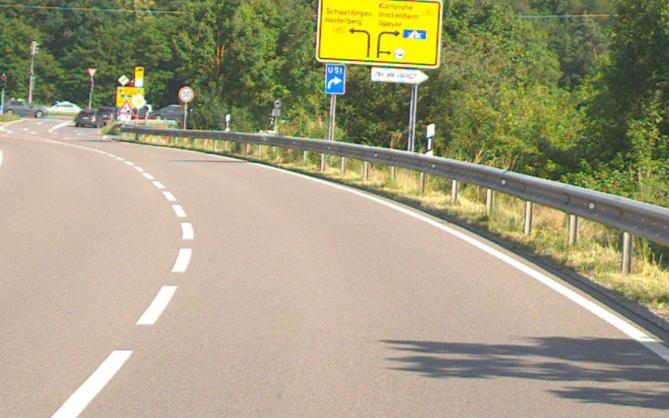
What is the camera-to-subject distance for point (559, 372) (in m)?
15.3

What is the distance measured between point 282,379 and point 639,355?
101 inches

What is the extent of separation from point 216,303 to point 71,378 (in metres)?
5.51

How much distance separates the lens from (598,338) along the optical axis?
57.1 feet

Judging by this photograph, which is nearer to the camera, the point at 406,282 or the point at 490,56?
the point at 406,282

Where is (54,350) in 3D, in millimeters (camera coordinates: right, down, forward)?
(-1738, 872, 16489)

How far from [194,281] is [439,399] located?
29.7 ft

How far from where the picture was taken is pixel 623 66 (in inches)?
1933

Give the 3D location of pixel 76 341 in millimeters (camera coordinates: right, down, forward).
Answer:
(-1670, 851, 17154)

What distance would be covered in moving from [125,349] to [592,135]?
129ft

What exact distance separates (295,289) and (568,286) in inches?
92.1

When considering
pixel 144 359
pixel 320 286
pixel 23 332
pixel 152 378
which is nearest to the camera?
pixel 152 378

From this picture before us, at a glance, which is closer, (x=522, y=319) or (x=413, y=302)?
(x=522, y=319)

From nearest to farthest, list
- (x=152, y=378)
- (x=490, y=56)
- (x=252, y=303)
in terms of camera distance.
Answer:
1. (x=152, y=378)
2. (x=252, y=303)
3. (x=490, y=56)

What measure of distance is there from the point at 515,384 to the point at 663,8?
35.4 meters

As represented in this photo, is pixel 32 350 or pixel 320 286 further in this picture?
pixel 320 286

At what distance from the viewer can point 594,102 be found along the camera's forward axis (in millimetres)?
61234

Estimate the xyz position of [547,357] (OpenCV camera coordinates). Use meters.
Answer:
(1.30, 0.90, 16.19)

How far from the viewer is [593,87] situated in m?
60.9

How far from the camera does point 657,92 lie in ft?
163

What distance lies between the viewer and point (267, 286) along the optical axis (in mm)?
22212

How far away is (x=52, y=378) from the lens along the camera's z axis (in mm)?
14793

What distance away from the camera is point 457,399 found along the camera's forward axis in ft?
45.7
